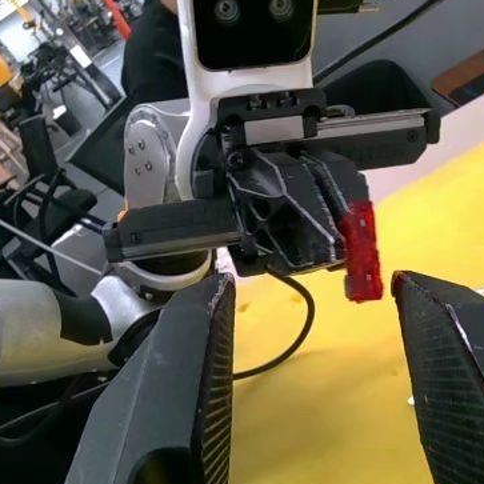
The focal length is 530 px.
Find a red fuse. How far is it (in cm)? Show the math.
Location: (360, 252)
Edges: (355, 201), (365, 300)
Size in pixels = sqrt((365 - 355)^2 + (300 - 201)^2) = 100 px
True size ≈ 2.2 cm
Depth = focal length * true size / size in pixels = 530 * 2.2 / 100 = 11.7 cm
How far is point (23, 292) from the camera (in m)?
0.339
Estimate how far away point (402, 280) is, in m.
0.099
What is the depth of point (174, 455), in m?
0.058
